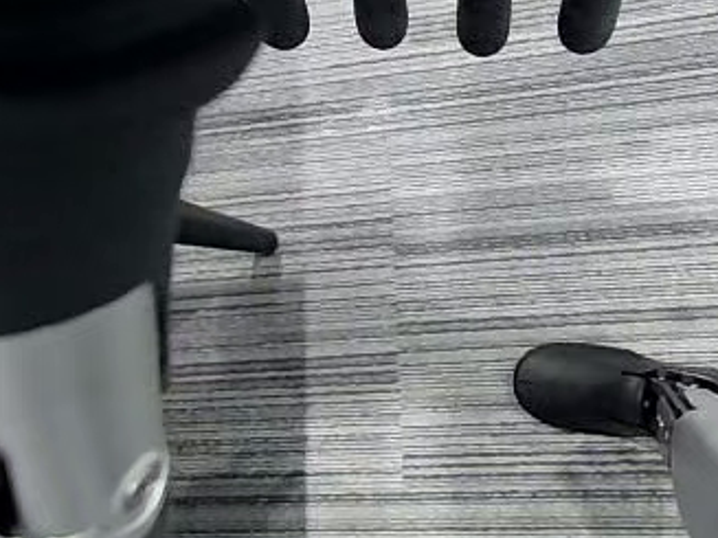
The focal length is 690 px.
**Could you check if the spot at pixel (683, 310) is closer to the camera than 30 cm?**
no

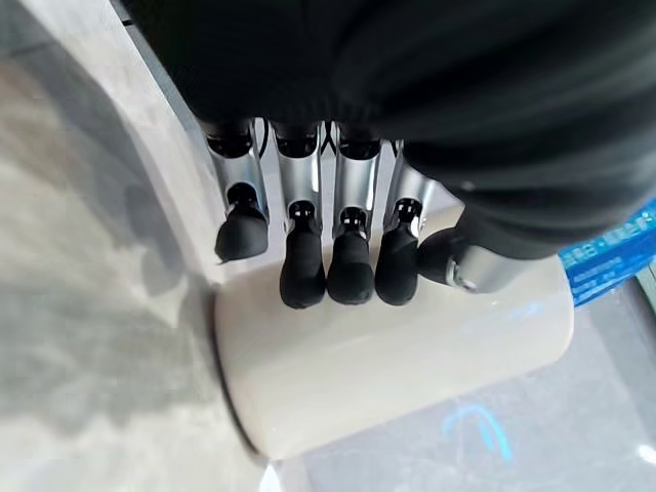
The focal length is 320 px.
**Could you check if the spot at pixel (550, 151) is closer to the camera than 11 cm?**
yes

